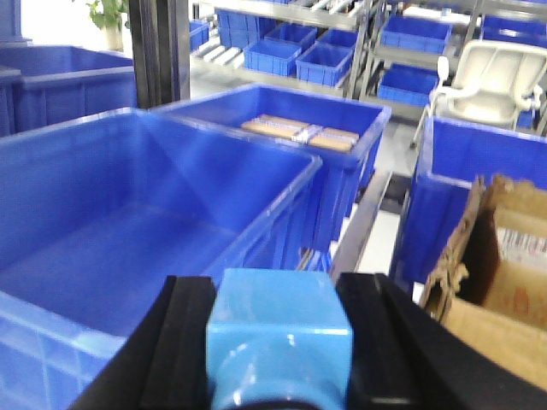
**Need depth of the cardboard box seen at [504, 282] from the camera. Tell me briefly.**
I'd estimate 38.6 cm.

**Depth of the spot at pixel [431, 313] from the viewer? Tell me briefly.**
Its depth is about 30.9 cm.

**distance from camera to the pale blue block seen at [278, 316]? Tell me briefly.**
Estimated at 9.1 cm.

